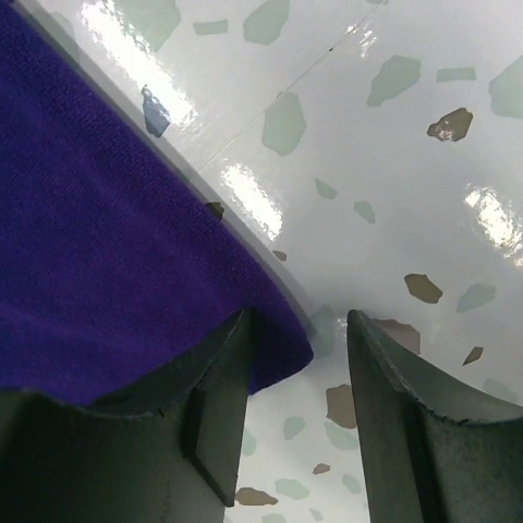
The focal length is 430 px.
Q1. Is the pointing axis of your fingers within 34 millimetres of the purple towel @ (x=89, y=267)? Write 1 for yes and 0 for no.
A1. 0

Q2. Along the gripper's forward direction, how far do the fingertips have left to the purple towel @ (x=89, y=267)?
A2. 19 millimetres

